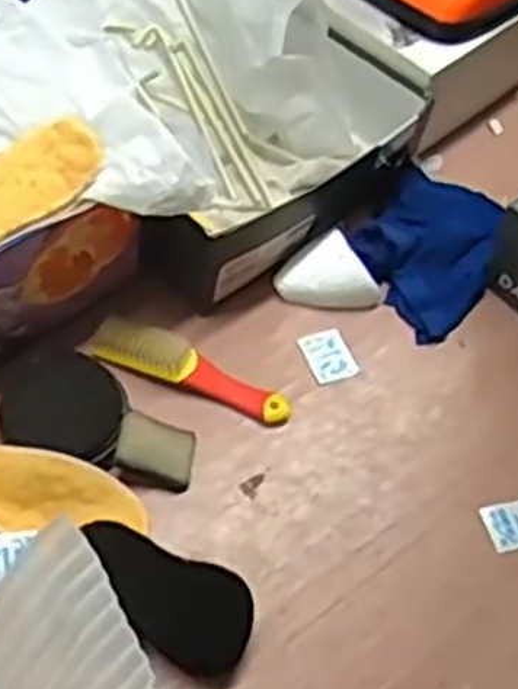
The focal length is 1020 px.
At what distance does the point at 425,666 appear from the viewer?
2.238 ft

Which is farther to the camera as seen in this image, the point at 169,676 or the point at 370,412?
the point at 370,412

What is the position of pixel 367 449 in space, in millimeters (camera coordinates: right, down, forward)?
(80, 78, 776)

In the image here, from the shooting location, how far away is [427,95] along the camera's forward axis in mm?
855

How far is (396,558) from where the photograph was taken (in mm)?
732

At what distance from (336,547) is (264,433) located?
0.337ft

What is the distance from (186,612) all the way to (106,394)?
0.537ft

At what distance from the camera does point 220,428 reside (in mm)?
767

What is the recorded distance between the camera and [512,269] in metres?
0.834

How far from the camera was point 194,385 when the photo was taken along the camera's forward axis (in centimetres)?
77.3

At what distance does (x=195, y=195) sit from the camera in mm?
720

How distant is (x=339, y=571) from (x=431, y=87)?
408 mm

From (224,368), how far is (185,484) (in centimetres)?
10.9

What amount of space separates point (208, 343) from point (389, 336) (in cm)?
14.6

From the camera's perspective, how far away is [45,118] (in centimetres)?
70.6

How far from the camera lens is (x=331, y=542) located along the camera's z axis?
71.9 cm

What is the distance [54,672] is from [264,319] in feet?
1.270

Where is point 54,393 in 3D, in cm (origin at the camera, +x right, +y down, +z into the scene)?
(-14.3, 3.4, 70.4)

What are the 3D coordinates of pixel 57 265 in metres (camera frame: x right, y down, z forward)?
(-0.145, -0.057, 0.726)
